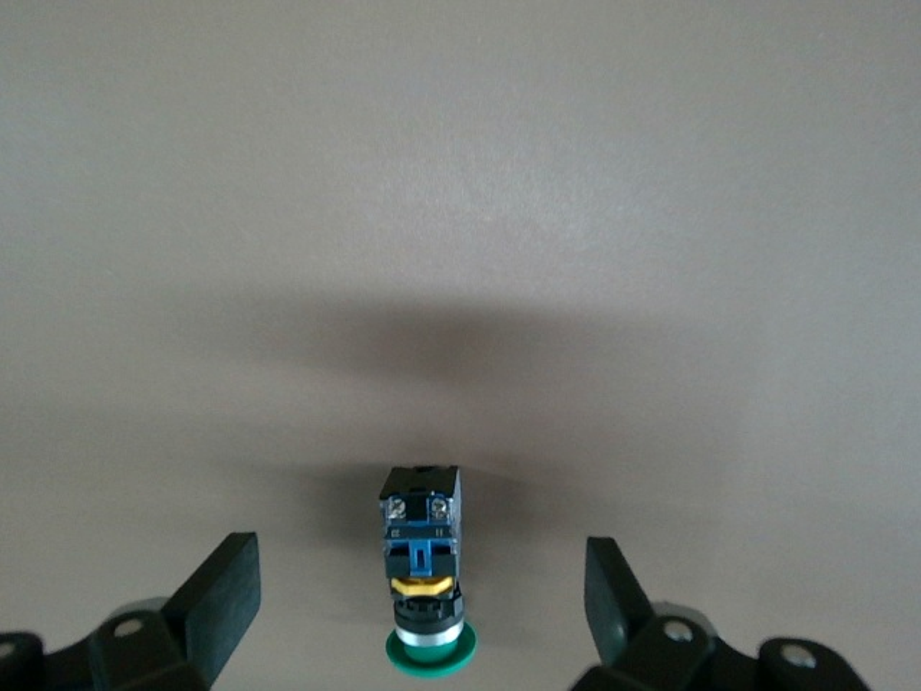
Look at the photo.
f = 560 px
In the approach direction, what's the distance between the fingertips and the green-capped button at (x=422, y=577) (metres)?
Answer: Approx. 0.047 metres.
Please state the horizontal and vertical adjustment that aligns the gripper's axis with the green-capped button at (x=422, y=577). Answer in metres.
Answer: Left: 0.005 metres; down: 0.035 metres.
